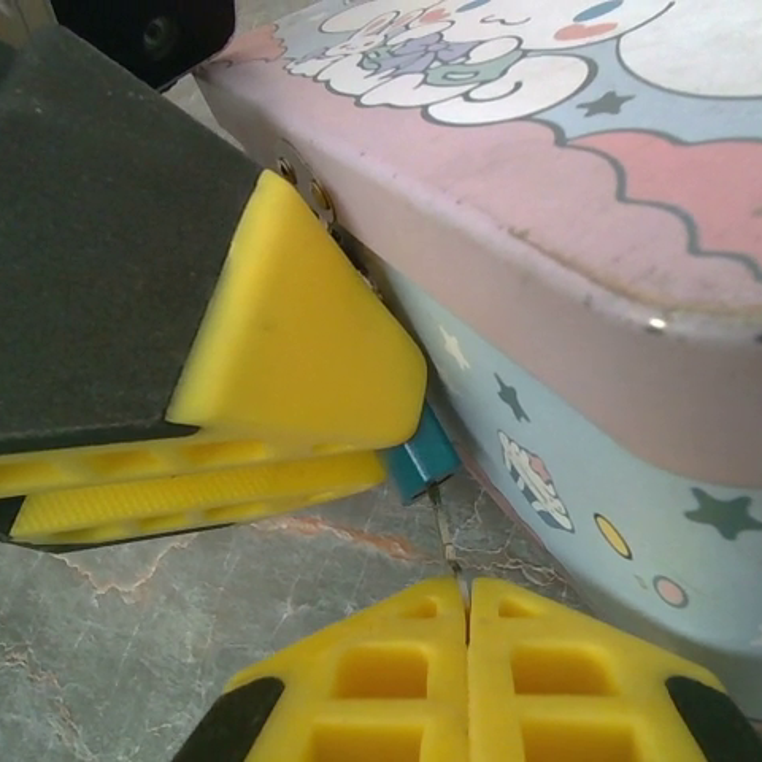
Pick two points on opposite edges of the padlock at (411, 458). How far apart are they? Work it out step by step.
Actual size ≈ 1.1 cm
Edge pixels: (390, 474), (445, 434)
Size in pixels = √((445 − 390)² + (474 − 434)²) = 68 px
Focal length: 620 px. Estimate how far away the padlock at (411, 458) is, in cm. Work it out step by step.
Depth = focal length × actual size ÷ size in pixels = 620 × 1.1 ÷ 68 = 10.0 cm
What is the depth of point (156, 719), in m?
0.180
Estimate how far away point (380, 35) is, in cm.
11.1
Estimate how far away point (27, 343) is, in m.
0.063
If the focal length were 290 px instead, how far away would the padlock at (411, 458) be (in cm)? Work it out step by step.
Depth = focal length × actual size ÷ size in pixels = 290 × 1.1 ÷ 68 = 4.7 cm
